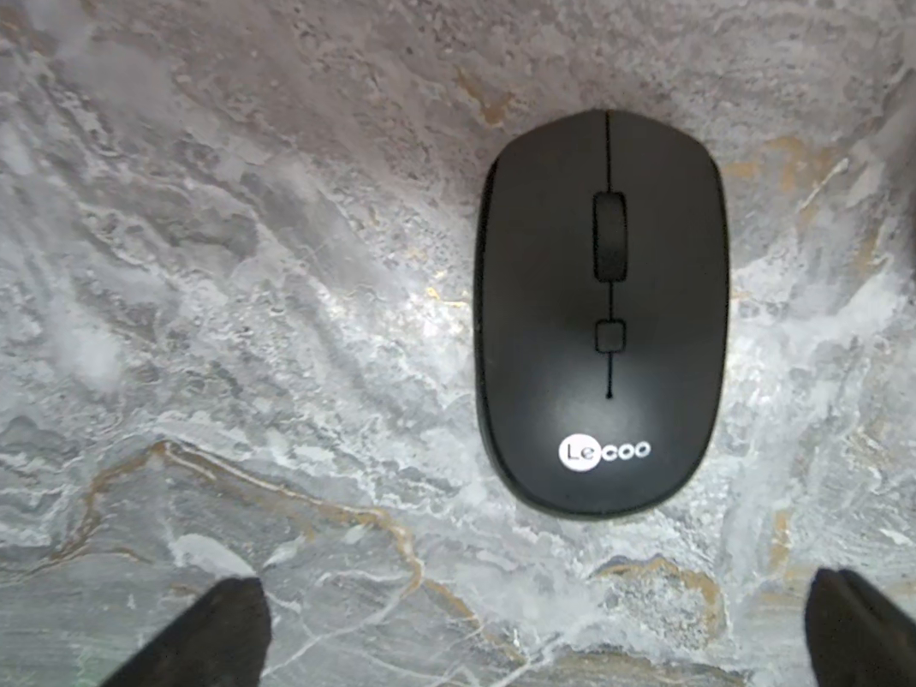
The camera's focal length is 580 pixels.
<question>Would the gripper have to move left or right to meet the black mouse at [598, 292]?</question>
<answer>Right</answer>
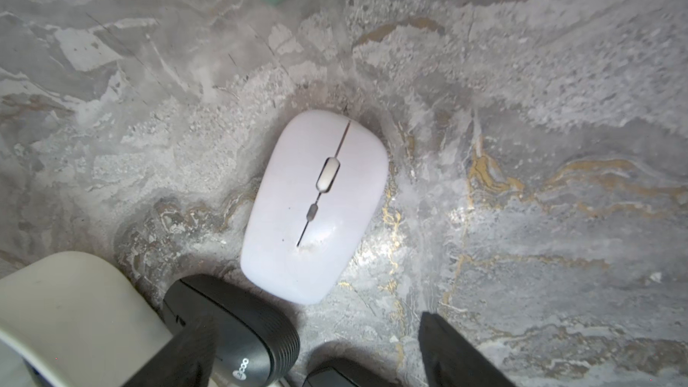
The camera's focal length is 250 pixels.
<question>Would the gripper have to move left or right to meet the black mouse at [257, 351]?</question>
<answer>Left</answer>
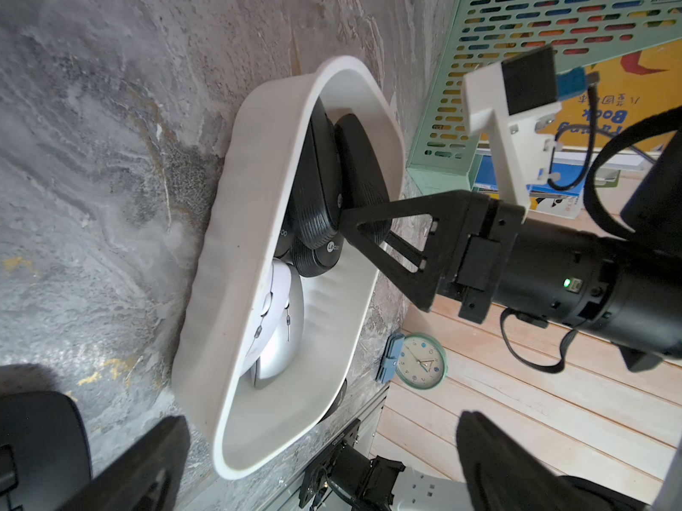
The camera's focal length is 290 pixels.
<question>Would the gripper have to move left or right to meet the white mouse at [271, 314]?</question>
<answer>Left</answer>
